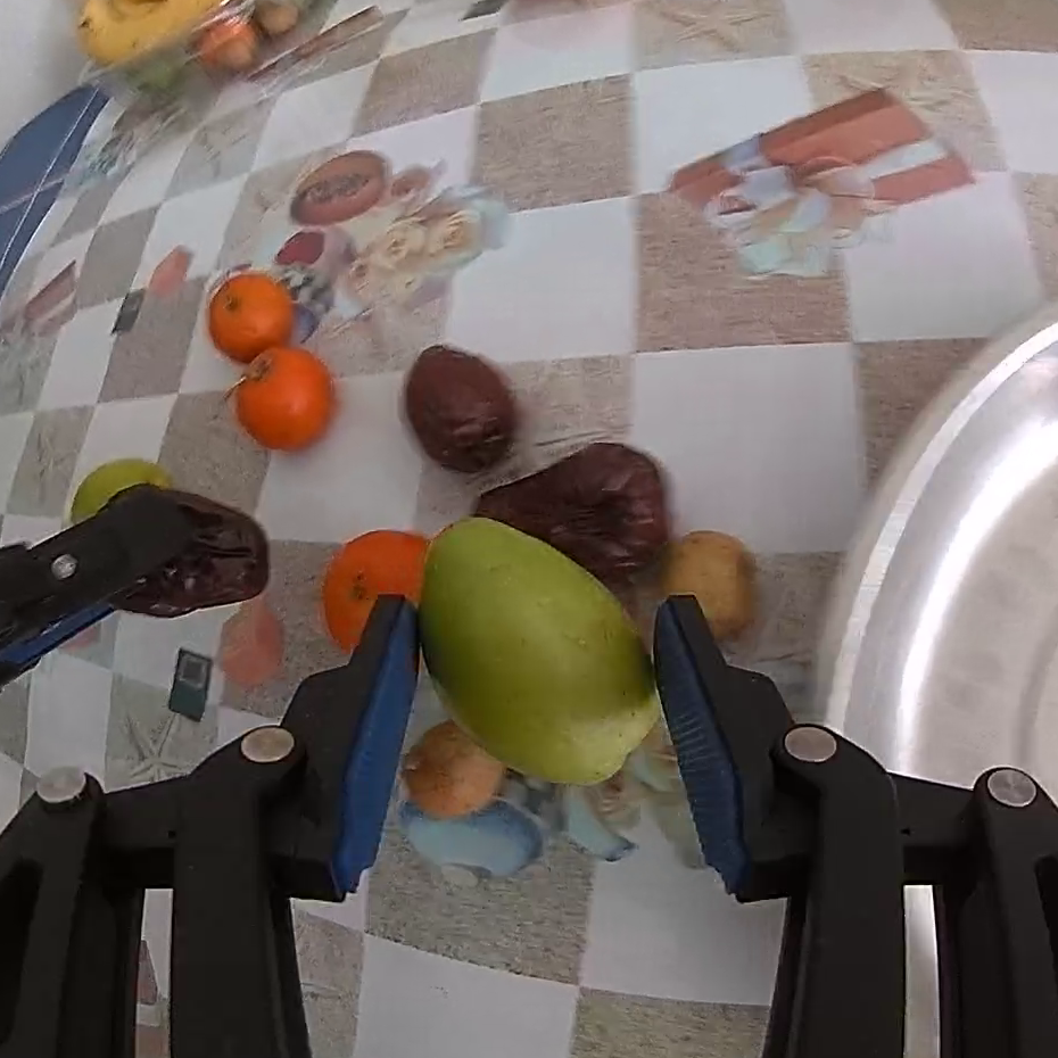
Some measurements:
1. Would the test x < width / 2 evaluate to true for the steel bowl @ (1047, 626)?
no
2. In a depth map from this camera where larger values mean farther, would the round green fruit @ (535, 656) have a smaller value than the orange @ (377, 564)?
yes
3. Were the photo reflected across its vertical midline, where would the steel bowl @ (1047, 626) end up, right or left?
left
